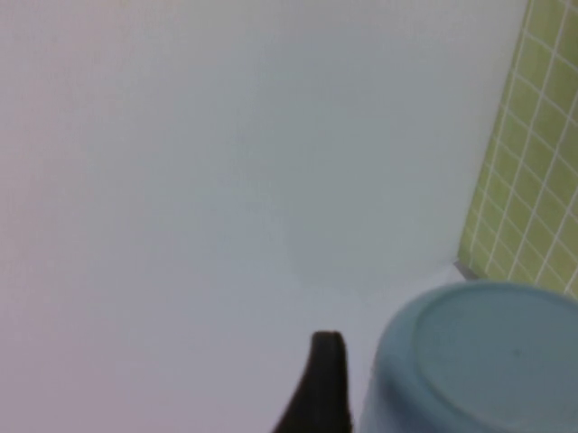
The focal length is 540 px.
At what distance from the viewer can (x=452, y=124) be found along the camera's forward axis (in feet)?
1.945

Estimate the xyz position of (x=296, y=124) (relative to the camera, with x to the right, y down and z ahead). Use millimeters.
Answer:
(13, -90, 498)

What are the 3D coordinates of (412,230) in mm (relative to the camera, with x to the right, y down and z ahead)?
(172, 9, 722)

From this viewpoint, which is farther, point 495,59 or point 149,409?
point 149,409

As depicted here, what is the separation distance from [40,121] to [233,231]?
0.230 metres

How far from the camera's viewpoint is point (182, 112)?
437 millimetres

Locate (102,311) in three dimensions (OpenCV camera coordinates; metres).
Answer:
(-0.183, 0.090, 0.560)

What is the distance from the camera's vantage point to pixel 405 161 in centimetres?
60.8

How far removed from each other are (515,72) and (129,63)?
385mm

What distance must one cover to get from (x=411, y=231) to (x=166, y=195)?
0.359 meters

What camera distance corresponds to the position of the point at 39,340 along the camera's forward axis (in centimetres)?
54.5

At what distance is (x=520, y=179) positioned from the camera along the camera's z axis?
0.613 meters

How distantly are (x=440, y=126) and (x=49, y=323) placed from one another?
44.7 centimetres

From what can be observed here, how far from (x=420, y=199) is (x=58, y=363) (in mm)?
454

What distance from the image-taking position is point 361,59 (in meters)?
0.472

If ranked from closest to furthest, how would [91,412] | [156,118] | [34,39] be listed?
[34,39]
[156,118]
[91,412]

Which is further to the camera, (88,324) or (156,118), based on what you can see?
(88,324)

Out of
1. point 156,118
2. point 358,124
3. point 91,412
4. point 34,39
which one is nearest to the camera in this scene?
point 34,39

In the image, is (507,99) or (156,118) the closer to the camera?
(156,118)

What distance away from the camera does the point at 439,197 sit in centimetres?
69.0

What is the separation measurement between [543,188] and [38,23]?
499 mm

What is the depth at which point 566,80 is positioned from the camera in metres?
0.497

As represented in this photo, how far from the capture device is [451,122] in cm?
58.9
